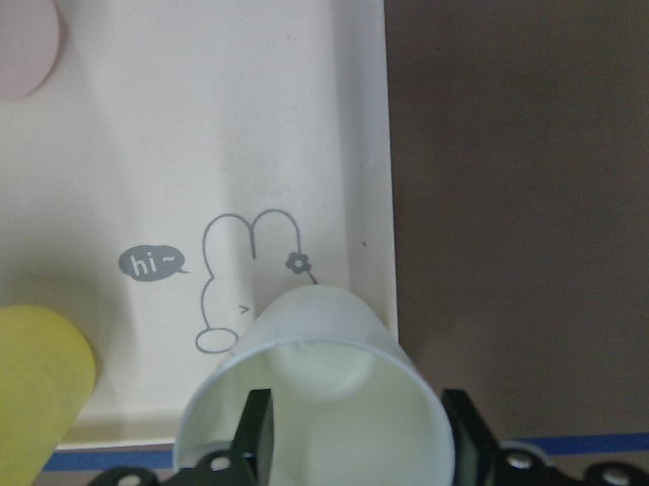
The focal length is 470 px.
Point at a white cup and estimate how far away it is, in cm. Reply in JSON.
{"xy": [361, 420], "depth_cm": 18.2}
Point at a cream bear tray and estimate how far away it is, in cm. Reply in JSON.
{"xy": [195, 167], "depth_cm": 19.9}
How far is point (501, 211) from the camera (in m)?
0.204
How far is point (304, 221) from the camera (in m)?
0.204
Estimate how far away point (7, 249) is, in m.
0.206
